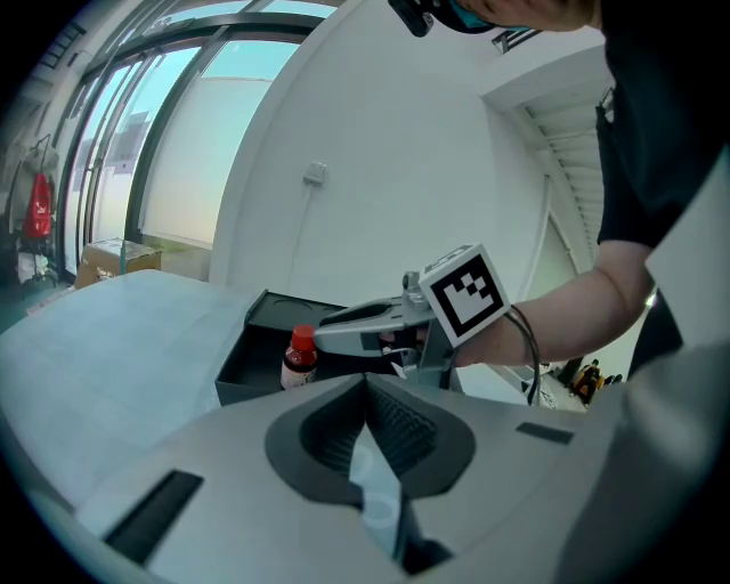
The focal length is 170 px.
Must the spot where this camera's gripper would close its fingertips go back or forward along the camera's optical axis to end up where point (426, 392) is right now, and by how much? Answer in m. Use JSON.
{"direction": "back", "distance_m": 0.035}

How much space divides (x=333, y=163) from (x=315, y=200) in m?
0.192

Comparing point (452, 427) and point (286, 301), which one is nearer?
point (452, 427)

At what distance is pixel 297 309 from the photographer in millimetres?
348

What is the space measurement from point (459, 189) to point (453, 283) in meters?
1.065

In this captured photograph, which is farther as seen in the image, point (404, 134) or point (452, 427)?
point (404, 134)

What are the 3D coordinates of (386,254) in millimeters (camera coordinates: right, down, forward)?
(107, -188, 863)

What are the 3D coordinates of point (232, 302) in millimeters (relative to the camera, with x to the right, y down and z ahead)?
(-366, 31, 405)

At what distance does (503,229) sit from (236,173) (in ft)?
5.496

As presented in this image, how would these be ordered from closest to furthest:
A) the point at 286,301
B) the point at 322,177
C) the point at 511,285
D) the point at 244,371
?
the point at 244,371, the point at 286,301, the point at 322,177, the point at 511,285

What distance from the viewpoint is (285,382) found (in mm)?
203

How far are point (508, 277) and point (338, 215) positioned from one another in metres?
1.438

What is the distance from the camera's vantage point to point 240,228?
0.647 meters

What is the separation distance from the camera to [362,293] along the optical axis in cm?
88.9

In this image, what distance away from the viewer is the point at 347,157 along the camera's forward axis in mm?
676

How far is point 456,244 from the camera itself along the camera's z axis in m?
0.962

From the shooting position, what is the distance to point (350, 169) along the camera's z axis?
2.285 feet

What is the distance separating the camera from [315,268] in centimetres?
79.2

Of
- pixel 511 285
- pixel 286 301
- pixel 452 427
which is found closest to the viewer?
pixel 452 427

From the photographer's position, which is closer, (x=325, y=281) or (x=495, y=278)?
(x=495, y=278)

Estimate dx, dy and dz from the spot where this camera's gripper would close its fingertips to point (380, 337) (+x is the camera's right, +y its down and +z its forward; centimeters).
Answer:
(0.7, -0.9, 5.5)

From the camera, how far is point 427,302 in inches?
6.16

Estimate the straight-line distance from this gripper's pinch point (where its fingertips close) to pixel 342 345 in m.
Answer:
0.067

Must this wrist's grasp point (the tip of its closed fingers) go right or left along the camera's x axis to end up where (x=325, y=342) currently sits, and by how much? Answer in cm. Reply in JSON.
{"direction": "left", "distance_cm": 4.9}

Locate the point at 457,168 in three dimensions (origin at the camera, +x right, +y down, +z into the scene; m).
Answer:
(0.550, -0.733, 0.820)

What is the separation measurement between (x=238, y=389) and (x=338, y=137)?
0.954 meters

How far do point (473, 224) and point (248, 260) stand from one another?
129.5 centimetres
